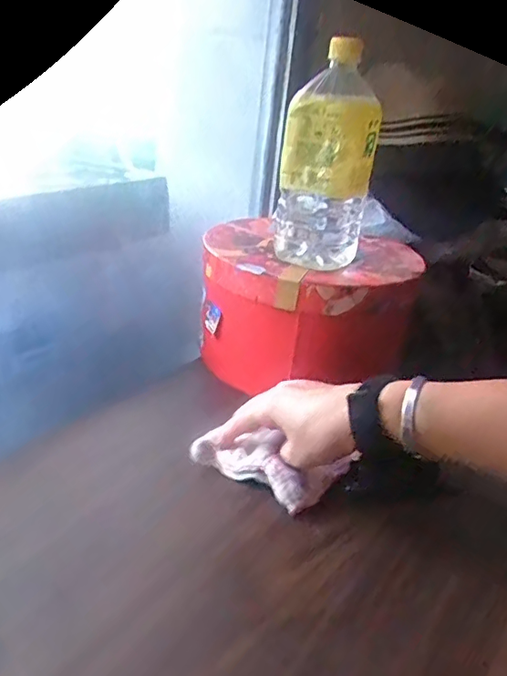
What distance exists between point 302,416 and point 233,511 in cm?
11.5

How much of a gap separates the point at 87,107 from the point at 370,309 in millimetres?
862

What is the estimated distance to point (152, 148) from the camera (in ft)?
3.421

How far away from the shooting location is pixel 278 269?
58.0cm

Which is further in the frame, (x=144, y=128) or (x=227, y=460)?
(x=144, y=128)

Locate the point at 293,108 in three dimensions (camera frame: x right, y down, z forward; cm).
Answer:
(4.2, -24.1, 56.0)

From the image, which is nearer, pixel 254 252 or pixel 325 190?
pixel 325 190

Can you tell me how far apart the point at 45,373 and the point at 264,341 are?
33.9cm

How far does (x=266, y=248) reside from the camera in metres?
0.665

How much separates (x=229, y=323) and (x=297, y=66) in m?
0.403

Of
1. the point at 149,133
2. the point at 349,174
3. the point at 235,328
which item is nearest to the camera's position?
the point at 349,174

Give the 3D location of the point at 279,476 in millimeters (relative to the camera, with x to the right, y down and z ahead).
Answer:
(22, 119, 457)

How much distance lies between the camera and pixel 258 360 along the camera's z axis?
609mm

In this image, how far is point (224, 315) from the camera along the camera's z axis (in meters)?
0.617

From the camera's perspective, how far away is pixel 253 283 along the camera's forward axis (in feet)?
1.871

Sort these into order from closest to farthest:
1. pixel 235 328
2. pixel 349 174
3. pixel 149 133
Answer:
pixel 349 174 → pixel 235 328 → pixel 149 133

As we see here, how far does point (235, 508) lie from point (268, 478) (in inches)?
1.63

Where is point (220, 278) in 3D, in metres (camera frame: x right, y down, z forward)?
(-0.038, -0.067, 0.601)

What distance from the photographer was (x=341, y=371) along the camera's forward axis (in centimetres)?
64.0

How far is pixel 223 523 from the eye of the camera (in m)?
0.468

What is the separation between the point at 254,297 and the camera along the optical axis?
1.885ft

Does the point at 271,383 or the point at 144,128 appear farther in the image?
the point at 144,128

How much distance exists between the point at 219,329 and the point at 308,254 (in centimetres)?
13.6
